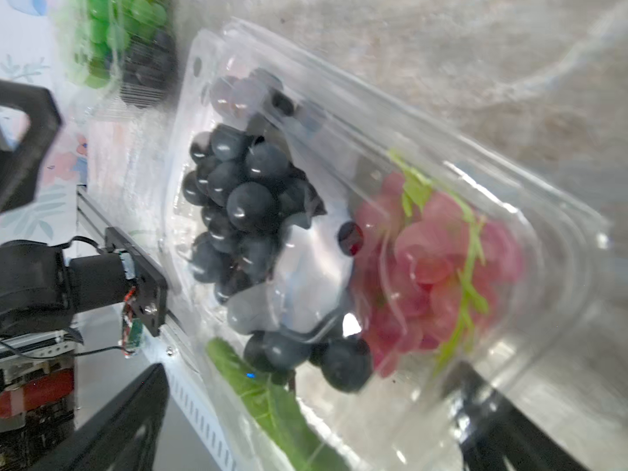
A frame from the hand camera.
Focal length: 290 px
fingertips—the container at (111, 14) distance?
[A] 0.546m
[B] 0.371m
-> [B]
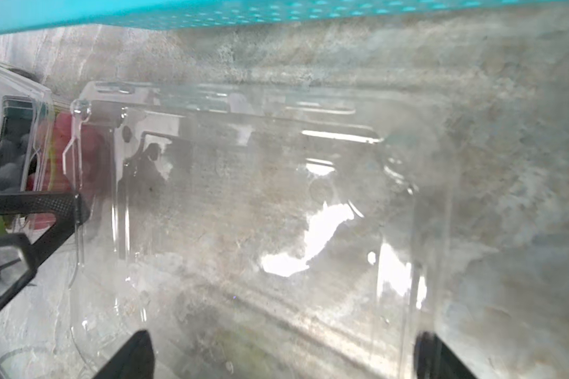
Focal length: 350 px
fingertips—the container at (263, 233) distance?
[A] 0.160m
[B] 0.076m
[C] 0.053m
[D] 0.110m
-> [D]
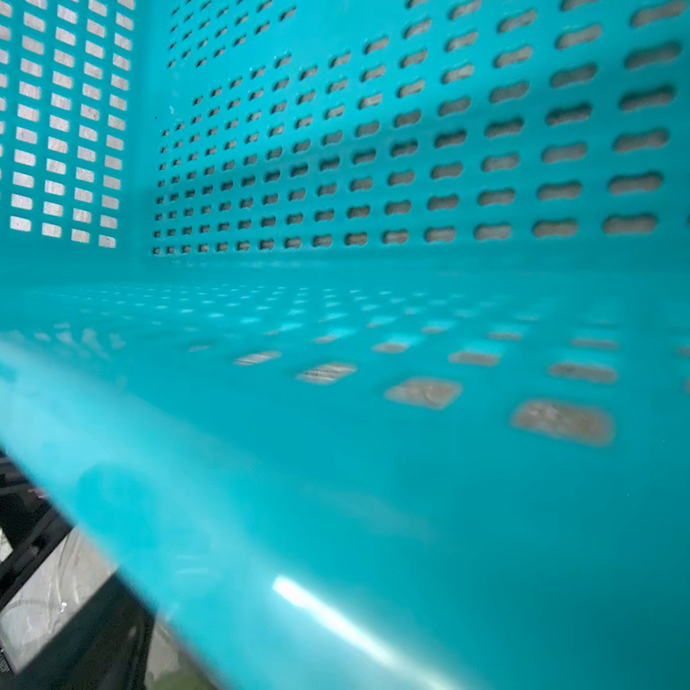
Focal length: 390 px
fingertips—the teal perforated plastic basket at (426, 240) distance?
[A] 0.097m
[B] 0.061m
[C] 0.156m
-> [A]
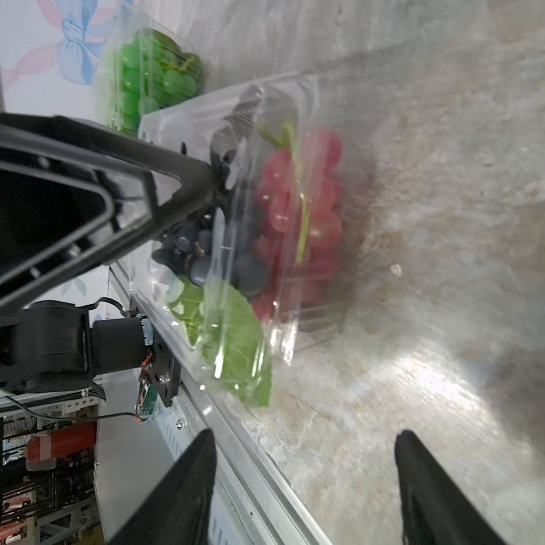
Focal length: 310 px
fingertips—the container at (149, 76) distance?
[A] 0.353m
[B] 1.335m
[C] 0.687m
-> [A]
